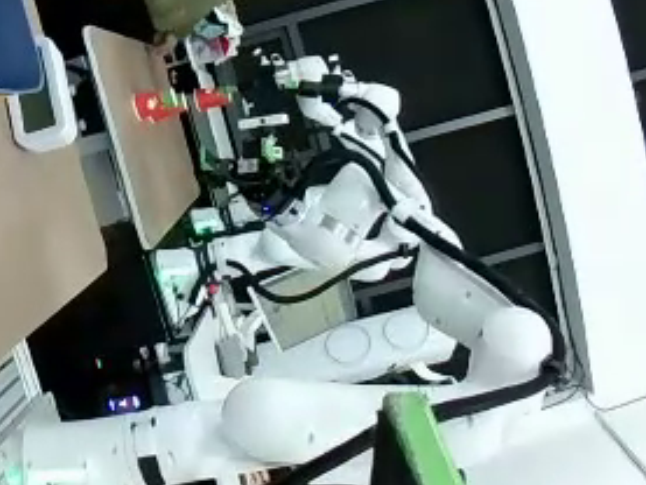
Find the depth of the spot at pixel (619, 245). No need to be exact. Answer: Roughly 455 centimeters.
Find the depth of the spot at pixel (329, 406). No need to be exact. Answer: Roughly 103 centimeters.
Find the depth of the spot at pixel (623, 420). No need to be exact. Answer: Roughly 442 centimeters.
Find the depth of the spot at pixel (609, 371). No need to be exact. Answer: Roughly 471 centimeters.
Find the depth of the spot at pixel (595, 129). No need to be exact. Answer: Roughly 440 centimeters.
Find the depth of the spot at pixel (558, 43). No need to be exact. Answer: Roughly 430 centimeters.
